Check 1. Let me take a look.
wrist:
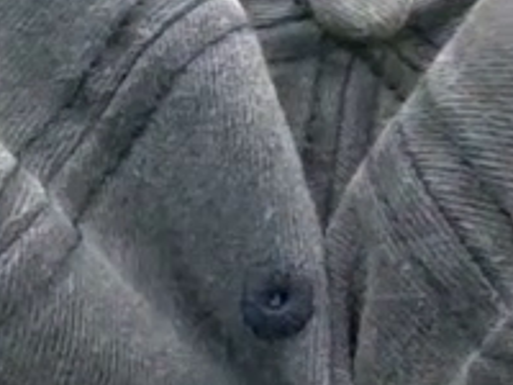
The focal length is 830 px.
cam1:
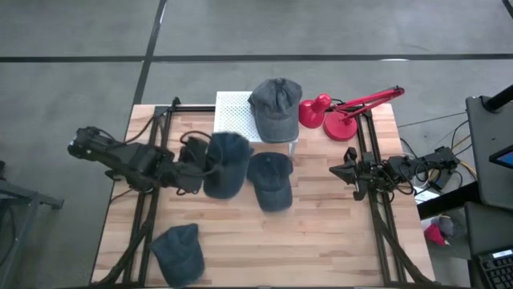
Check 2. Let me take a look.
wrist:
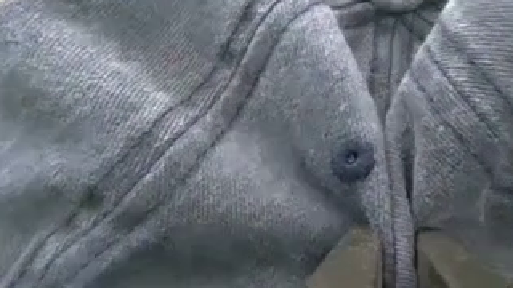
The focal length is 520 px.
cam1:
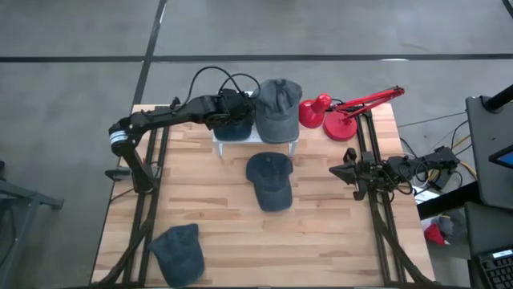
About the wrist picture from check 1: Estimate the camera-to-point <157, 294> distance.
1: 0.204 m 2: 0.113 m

2

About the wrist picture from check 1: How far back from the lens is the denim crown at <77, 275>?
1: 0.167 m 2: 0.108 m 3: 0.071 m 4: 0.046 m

2

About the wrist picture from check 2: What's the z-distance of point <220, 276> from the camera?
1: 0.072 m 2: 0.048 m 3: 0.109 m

3

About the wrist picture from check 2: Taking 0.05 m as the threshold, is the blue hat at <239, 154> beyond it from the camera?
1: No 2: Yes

2

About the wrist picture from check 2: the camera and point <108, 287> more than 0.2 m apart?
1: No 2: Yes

1

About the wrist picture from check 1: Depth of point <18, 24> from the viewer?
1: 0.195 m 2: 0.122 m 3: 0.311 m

2

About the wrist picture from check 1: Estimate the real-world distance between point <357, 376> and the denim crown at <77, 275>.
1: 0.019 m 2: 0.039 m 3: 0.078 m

2

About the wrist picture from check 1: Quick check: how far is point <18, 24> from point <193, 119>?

0.029 m.

